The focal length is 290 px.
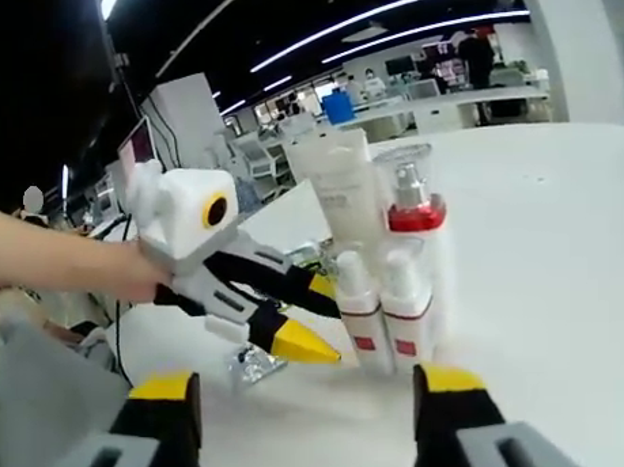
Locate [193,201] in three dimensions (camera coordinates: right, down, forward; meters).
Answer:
(-0.078, -0.022, 0.178)

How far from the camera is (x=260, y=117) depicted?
5.362m

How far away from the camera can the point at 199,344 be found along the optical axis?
0.340m

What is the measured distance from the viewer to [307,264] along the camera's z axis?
16.89 inches

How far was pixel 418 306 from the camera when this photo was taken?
0.155 metres

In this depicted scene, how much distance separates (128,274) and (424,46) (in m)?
5.316

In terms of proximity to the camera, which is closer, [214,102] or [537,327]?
[537,327]

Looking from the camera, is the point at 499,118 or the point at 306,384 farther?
the point at 499,118

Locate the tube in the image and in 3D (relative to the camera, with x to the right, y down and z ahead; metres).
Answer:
[343, 185], at (0.021, -0.033, 0.194)

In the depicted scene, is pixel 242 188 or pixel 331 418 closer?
pixel 331 418

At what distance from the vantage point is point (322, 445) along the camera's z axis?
170 millimetres

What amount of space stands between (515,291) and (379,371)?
0.160 metres

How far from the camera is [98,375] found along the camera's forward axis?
272 millimetres

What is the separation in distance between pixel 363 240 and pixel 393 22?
6.023 metres

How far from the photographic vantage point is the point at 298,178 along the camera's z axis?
3220mm

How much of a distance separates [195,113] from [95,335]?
4233 mm

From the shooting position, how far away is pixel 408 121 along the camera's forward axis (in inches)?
186.23

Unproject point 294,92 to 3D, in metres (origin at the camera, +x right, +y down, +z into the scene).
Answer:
(-0.340, -2.814, 5.210)
